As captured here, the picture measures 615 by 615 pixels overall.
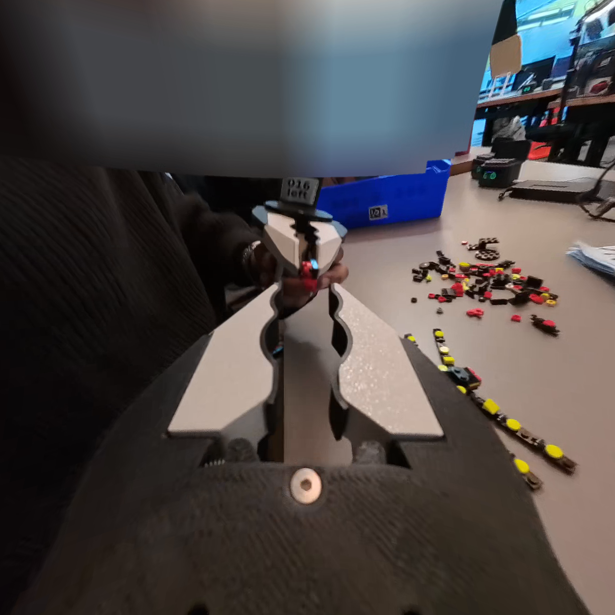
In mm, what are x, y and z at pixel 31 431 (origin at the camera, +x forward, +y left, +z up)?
(115, 123, -55)

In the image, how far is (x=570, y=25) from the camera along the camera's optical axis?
3746mm

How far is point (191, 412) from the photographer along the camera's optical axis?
0.067 m

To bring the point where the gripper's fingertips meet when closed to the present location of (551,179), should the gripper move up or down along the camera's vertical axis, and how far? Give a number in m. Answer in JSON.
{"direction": "up", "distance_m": 0.290}

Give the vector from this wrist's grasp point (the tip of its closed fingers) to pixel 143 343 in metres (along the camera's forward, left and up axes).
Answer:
(0.032, 0.117, -0.040)

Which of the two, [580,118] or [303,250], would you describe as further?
[580,118]

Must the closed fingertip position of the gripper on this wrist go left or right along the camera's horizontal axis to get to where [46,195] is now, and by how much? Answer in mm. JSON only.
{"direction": "left", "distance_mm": 134}

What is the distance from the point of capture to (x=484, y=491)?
2.07 inches

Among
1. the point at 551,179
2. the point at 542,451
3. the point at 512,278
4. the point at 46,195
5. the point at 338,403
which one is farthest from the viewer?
the point at 551,179

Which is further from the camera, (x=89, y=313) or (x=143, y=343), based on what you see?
(x=143, y=343)

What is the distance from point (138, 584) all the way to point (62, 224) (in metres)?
0.168

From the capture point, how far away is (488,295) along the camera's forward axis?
1.045 ft

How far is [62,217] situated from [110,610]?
0.562 ft

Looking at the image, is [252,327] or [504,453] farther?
[252,327]

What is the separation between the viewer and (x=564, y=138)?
6.132 feet

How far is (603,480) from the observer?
0.162 metres

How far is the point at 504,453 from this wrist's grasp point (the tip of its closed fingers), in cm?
11.4

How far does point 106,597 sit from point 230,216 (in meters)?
0.396

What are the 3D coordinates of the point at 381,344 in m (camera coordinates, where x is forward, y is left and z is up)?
(0.090, -0.026, -0.013)

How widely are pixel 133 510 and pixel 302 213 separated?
24.6 centimetres

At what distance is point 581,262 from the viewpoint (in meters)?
0.339

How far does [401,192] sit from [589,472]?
51.3cm

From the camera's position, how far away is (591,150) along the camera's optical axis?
1.831 metres

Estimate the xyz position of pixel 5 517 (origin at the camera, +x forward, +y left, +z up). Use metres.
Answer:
(0.106, 0.125, -0.087)

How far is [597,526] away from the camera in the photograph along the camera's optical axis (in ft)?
0.483

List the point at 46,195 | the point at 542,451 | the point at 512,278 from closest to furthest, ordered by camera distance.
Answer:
the point at 46,195 → the point at 542,451 → the point at 512,278

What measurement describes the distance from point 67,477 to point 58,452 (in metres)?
0.014
